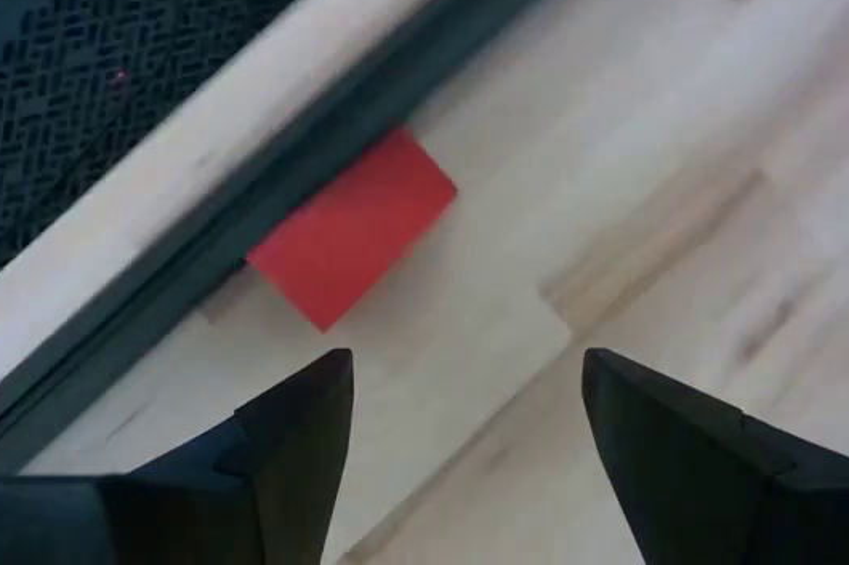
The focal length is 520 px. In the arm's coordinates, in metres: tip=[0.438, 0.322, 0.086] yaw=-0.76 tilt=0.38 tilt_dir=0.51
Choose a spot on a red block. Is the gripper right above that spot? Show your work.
Red block: pixel (333, 247)
Spot straight below the gripper: (426, 340)
Gap right in the image ≈ -0.030 m
Gap up in the image ≈ 0.030 m
Image right, in the arm's axes = (cos(yaw), sin(yaw)) = (cos(-0.76), sin(-0.76)) = (0.725, -0.689)
Image up, in the arm's axes = (-sin(yaw), cos(yaw)) = (0.689, 0.725)
Move = gap right × image right + gap up × image up = -0.030 × (0.725, -0.689) + 0.030 × (0.689, 0.725) = (-0.001, 0.042) m
Target = tip + move = (0.438, 0.322) + (-0.001, 0.042) = (0.437, 0.364) m
Distance to move = √((-0.001)² + 0.042²) = 0.042 m
Lined up (within 0.02 m)? 0.042 ≥ 0.02, so no
